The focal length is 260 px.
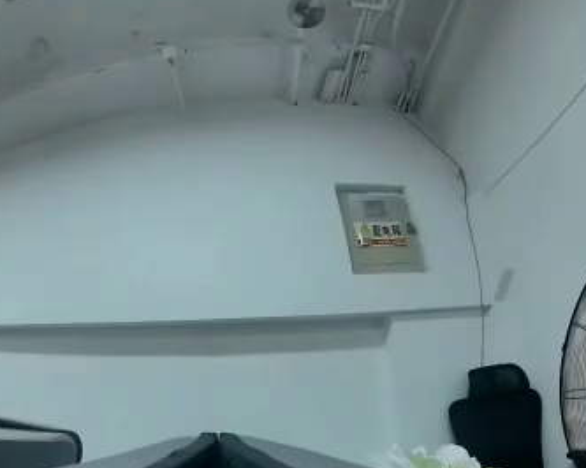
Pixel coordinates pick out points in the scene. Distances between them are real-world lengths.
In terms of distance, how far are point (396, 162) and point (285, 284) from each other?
1.110 metres

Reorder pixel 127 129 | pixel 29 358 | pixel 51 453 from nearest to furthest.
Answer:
pixel 51 453 < pixel 29 358 < pixel 127 129

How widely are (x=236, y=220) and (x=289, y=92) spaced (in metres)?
1.099

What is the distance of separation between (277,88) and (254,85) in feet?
0.530

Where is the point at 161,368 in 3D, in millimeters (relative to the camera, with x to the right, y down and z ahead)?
(-633, 650, 1073)

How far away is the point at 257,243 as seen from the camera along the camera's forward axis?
1.331 m

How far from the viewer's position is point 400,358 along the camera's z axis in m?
1.225

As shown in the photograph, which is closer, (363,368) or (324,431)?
(324,431)

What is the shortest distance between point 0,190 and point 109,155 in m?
0.997

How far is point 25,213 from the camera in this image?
123.4 centimetres

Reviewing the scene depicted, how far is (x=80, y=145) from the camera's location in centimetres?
156.6

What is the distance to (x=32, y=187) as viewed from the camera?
134.5 cm

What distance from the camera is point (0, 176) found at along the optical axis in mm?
1374

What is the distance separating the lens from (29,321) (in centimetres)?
91.7

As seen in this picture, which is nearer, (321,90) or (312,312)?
(312,312)

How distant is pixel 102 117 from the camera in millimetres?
1648

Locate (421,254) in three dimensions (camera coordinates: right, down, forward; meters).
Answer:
(0.699, 0.086, 1.467)

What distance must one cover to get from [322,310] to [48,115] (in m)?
2.295

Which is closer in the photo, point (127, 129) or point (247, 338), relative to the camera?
point (247, 338)

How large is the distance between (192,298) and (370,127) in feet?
5.332

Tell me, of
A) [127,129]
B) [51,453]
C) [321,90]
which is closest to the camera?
[51,453]

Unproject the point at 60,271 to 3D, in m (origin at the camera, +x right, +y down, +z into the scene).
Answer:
(-1.245, 0.139, 1.087)

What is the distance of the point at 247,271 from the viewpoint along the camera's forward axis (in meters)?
1.248
